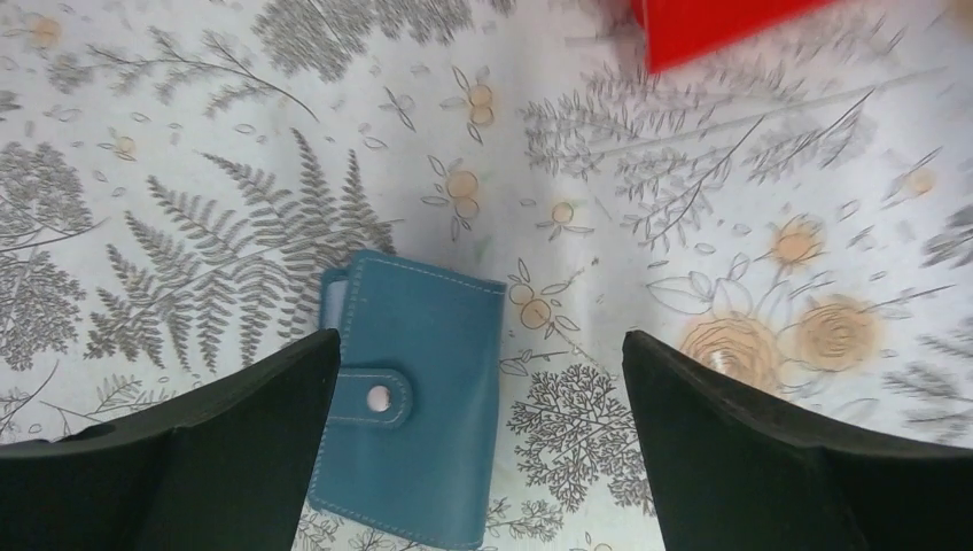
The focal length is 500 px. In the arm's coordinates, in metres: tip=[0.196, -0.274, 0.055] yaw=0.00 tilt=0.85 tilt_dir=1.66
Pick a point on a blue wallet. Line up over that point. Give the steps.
Blue wallet: pixel (403, 465)
Going straight down, the gripper lands at: (492, 329)
Gap right in the picture ≈ -0.034 m
Gap up in the picture ≈ -0.052 m
Picture right, in the arm's axes = (cos(yaw), sin(yaw)) = (cos(0.00), sin(0.00)) = (1.000, 0.000)
Picture up, in the arm's axes = (-sin(yaw), cos(yaw)) = (0.000, 1.000)
Move = gap right · picture right + gap up · picture up = -0.034 · (1.000, 0.000) + (-0.052) · (0.000, 1.000) = (-0.034, -0.052) m
Goal = tip + move = (0.196, -0.274) + (-0.034, -0.052) = (0.162, -0.326) m
Distance to move = √((-0.034)² + (-0.052)²) = 0.062 m
Lined up already (within 0.02 m)? 0.062 ≥ 0.02, so no
